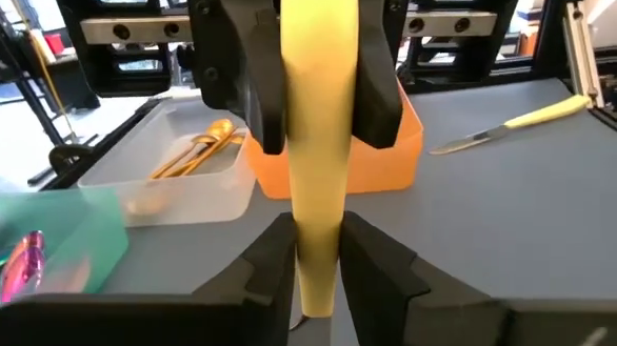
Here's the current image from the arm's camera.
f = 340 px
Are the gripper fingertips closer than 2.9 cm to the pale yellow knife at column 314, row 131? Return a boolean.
false
